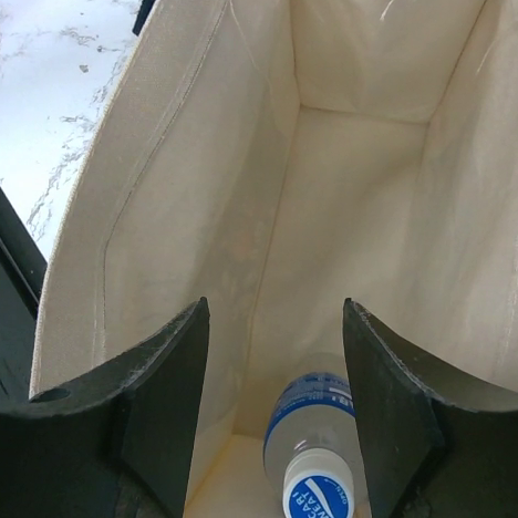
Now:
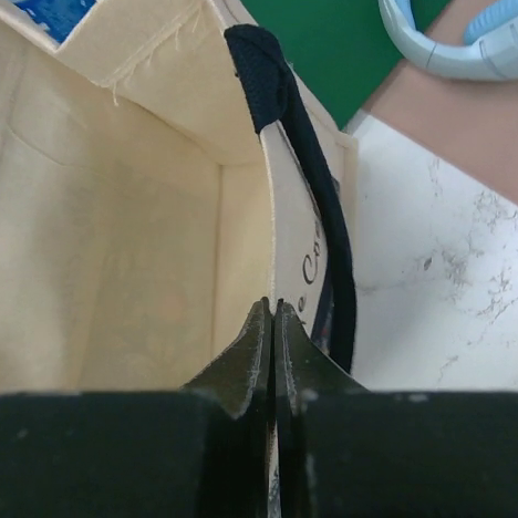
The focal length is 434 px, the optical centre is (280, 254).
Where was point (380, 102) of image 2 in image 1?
hidden
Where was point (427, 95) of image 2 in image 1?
out of view
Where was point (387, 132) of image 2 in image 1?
hidden
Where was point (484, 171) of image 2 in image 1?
out of view
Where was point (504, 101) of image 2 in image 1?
out of view
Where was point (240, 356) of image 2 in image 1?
on the gripper
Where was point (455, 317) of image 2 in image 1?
out of view
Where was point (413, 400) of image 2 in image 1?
on the gripper
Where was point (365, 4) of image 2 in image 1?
out of view
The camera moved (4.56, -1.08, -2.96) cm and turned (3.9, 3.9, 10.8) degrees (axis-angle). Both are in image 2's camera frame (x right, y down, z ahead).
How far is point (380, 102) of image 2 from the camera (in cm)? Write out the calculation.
Same point in image 1: hidden, so can't triangulate
Depth by eye ≈ 43.4 cm
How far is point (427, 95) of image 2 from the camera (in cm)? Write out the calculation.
Same point in image 1: out of view, so can't triangulate
Depth by eye ≈ 43.0 cm
